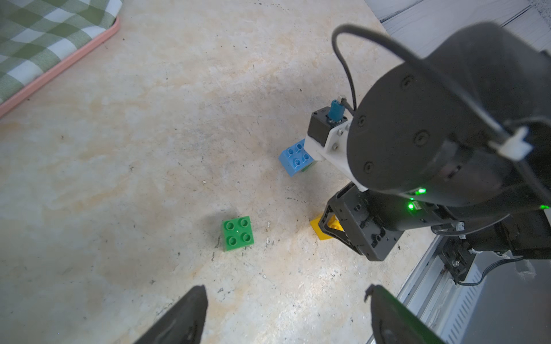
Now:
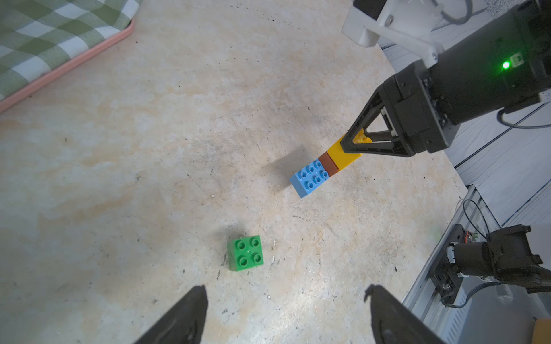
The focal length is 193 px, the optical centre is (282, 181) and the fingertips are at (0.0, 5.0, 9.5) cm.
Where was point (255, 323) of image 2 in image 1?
[252, 301]
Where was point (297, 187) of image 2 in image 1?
[287, 167]
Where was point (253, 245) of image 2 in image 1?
[242, 225]
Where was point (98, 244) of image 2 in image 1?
[97, 231]
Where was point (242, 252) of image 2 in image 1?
[231, 232]
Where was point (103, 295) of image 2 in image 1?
[104, 276]
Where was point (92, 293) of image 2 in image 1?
[94, 275]
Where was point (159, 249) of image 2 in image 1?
[155, 234]
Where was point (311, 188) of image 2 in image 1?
[299, 165]
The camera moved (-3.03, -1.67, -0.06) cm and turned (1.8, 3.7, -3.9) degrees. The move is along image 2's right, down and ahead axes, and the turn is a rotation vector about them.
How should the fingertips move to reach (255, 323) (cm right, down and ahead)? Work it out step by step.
Match in image 1: (252, 301)
Lens distortion: small
Without the rotation = (252, 301) rotated by (-1.8, -3.7, 3.9) degrees = (230, 308)
Parallax in x = 230 - 255 = -25 px
Pixels from centre = 230 - 282 = -52 px
Depth = (focal length · move right - pixels from centre · move ahead) / parallax = (193 · (-3.03) - (-52) · (-0.06)) / (-25) = (-584.79 - 3.12) / (-25) = -587.91 / (-25) = 23.5 cm
Right of the camera ≈ -3.3 cm
Down from the camera ≈ 16.2 cm
Offset = (right, down, depth) - fingertips = (-3.3, 16.2, 23.5) - (0.0, 5.0, 9.5) = (-3.3, 11.2, 14.0) cm
Between the fingers? no
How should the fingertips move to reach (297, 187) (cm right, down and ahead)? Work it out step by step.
Match in image 1: (287, 167)
Lens distortion: small
Without the rotation = (287, 167) rotated by (-1.8, -3.7, 3.9) degrees = (275, 173)
Parallax in x = 275 - 297 = -22 px
Pixels from centre = 275 - 282 = -7 px
Depth = (focal length · move right - pixels from centre · move ahead) / parallax = (193 · (-3.03) - (-7) · (-0.06)) / (-22) = (-584.79 - 0.42) / (-22) = -585.21 / (-22) = 26.6 cm
Right of the camera = (x - centre x) · depth / focal length = (297 - 282) · 26.6 / 193 = 2.1 cm
Down from the camera = (y - centre y) · depth / focal length = (187 - 181) · 26.6 / 193 = 0.8 cm
Offset = (right, down, depth) - fingertips = (2.1, 0.8, 26.6) - (0.0, 5.0, 9.5) = (2.1, -4.2, 17.1) cm
Between the fingers? no
